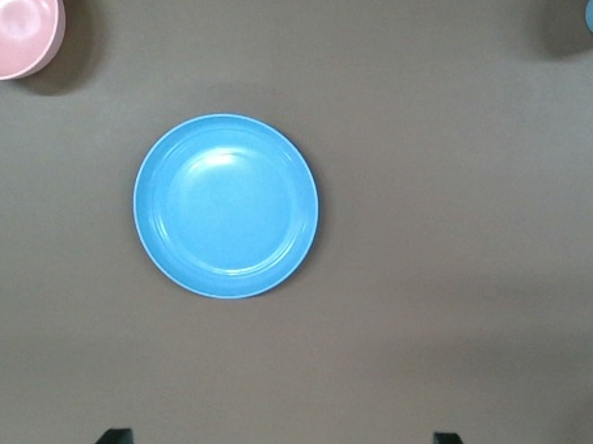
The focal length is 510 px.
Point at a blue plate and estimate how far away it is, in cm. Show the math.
Location: (227, 195)
Opposite edges: (134, 206), (317, 206)
Apparent size = 317 - 134 = 183 px
Actual size ~ 19.9 cm
Depth = focal length * actual size / apparent size = 510 * 19.9 / 183 = 55.5 cm
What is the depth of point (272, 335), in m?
0.596
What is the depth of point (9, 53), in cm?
52.5
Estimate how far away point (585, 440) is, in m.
0.625
